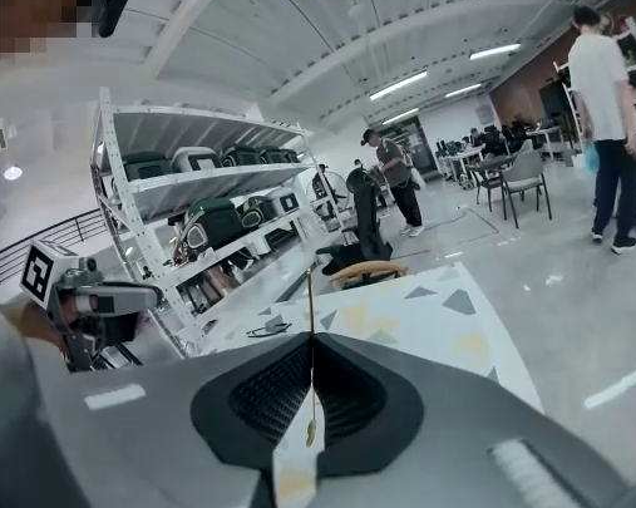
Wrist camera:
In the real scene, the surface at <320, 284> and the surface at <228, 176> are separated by 1.1m, point to point.
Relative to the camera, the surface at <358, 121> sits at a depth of 4.0m.
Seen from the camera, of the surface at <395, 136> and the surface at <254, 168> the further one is the surface at <395, 136>.
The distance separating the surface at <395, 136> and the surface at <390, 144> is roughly 2.7m.
